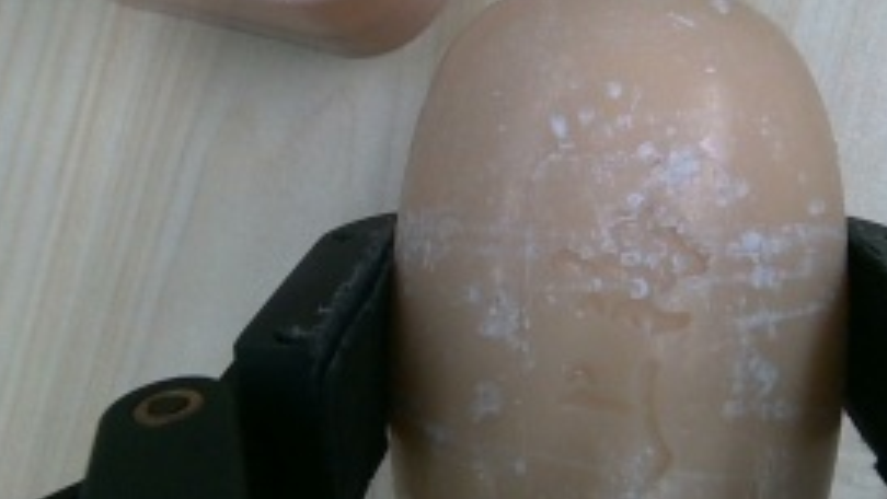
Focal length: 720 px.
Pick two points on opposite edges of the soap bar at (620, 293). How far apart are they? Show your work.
Real size: about 5.2 cm
Endpoints: (395, 293), (842, 293)
Apparent size = 842 - 395 = 447 px
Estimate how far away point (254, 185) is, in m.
0.153
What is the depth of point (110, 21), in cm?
15.5
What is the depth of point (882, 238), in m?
0.091
